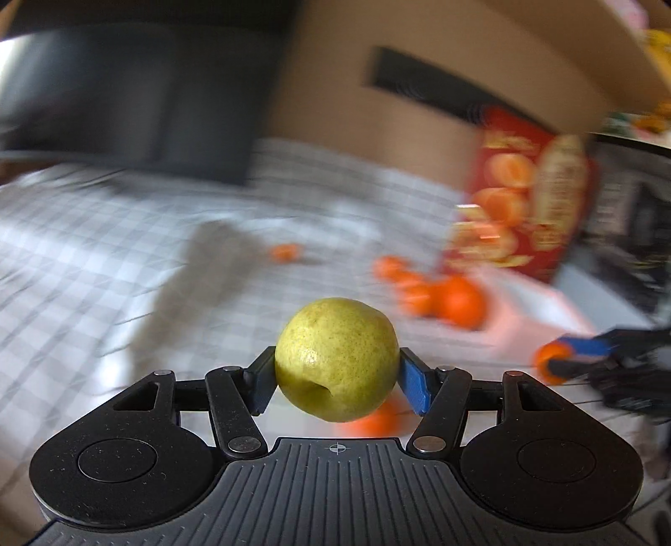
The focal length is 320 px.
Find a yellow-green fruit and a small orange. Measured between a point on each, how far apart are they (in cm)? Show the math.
Yellow-green fruit: at (336, 353), depth ≈ 11.3 cm
Small orange: at (287, 253), depth ≈ 45.9 cm
Offset across the image ≈ 9.5 cm
Depth offset = 45.9 − 11.3 = 34.6 cm
Total distance = √(offset across the image² + depth offset²) = √(9.5² + 34.6²) = 35.9 cm
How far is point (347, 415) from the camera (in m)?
0.12
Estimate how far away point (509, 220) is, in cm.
51.9
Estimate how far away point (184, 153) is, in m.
0.40
